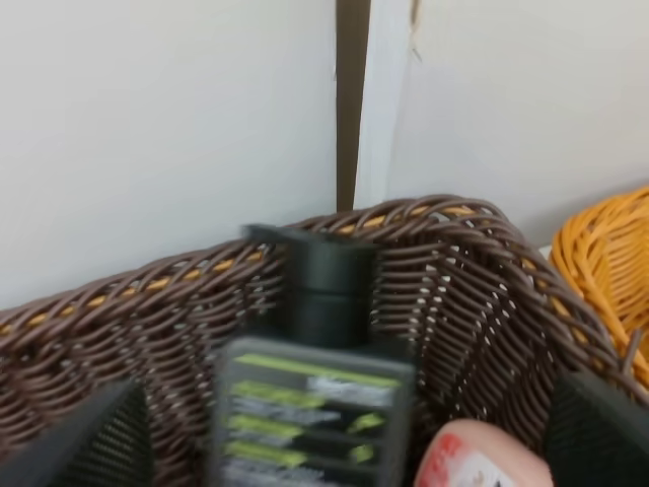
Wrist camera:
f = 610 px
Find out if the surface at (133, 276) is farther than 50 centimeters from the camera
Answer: No.
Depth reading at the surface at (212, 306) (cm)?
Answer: 23.5
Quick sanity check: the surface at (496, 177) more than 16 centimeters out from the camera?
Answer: Yes.
